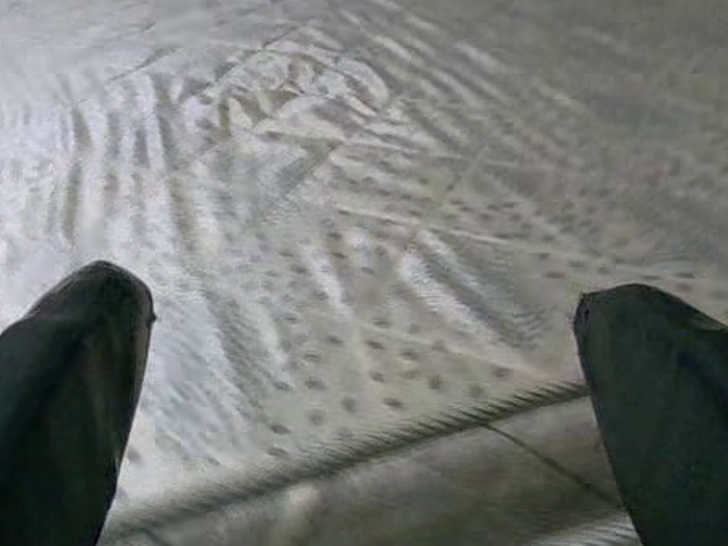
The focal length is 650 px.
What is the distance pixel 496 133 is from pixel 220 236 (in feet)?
0.81

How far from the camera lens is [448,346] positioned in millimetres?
329

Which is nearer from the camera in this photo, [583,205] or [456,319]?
[456,319]

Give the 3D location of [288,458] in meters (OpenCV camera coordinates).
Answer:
(-0.032, 0.078, 0.275)

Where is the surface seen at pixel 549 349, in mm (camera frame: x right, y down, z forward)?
(90, 37, 328)

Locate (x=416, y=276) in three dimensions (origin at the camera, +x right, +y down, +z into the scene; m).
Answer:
(0.029, 0.002, 0.376)

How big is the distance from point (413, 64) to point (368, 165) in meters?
0.23

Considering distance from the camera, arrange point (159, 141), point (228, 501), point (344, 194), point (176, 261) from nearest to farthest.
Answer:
point (228, 501) → point (176, 261) → point (344, 194) → point (159, 141)

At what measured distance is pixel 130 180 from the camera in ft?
1.57

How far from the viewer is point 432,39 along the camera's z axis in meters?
0.74

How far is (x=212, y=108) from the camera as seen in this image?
58.8 centimetres

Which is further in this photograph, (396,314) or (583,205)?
(583,205)

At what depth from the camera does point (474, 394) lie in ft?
1.00

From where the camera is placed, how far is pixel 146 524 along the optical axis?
250 millimetres

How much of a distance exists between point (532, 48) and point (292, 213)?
402mm

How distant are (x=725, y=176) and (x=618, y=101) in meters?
0.14

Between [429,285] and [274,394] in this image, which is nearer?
[274,394]

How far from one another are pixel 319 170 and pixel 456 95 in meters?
0.18

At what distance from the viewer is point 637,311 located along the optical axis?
0.09 m

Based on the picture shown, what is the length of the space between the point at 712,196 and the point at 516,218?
13.3 centimetres

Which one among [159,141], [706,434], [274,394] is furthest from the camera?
[159,141]

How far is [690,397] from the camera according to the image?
0.08m

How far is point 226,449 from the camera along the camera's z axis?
0.28 meters
